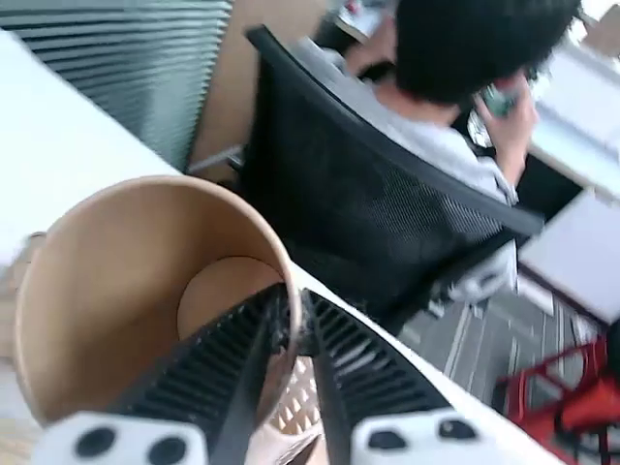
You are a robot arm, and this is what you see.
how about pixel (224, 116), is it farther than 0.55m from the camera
Yes
